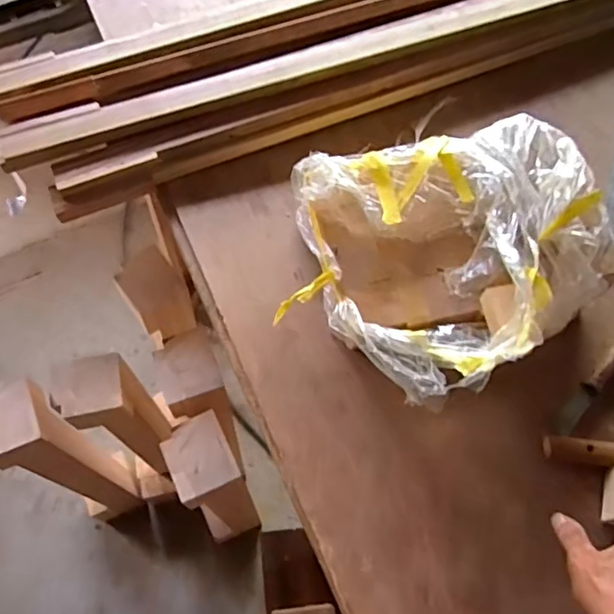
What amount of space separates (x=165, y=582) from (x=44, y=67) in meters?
1.044

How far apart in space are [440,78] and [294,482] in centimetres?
63.6

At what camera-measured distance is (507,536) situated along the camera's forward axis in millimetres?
606

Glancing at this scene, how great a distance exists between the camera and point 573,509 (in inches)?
24.58

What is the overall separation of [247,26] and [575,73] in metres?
0.511

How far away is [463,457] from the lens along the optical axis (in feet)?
2.098

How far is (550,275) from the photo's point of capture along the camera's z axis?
2.115 ft

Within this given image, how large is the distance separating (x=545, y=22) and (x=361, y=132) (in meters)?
0.317

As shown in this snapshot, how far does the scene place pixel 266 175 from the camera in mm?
851

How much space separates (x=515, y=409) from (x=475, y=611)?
222 millimetres

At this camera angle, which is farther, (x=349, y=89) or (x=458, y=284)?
(x=349, y=89)

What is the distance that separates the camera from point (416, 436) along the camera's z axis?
0.652 m

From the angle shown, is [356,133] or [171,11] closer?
[356,133]

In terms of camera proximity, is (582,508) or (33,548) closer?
(582,508)

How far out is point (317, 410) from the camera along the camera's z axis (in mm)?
669

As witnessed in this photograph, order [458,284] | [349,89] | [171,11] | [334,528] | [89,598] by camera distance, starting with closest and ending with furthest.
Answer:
[334,528]
[458,284]
[349,89]
[171,11]
[89,598]

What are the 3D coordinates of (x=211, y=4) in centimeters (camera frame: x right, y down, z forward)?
(-16.2, -50.7, 96.0)

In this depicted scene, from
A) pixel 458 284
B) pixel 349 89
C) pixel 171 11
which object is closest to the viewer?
pixel 458 284

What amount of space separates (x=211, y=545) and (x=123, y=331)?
1.829 ft

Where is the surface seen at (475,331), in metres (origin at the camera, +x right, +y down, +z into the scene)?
(0.195, 0.029, 0.669)

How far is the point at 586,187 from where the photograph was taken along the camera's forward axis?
0.656 metres

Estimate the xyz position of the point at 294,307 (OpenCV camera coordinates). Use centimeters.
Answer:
(-1.7, 0.2, 72.1)

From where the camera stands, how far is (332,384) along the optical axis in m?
0.685
